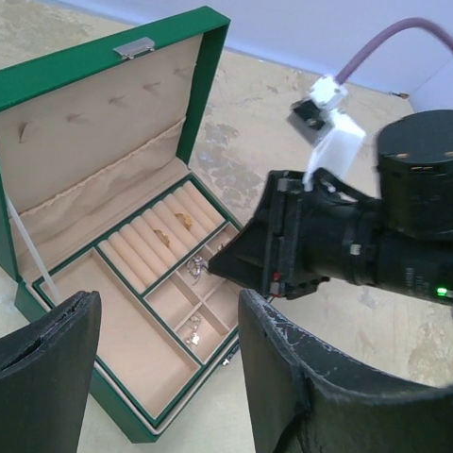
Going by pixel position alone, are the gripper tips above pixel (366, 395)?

Yes

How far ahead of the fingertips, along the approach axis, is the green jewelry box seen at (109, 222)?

189 mm

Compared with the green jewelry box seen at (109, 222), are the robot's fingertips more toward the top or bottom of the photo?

Bottom

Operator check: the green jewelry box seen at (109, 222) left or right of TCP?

Left

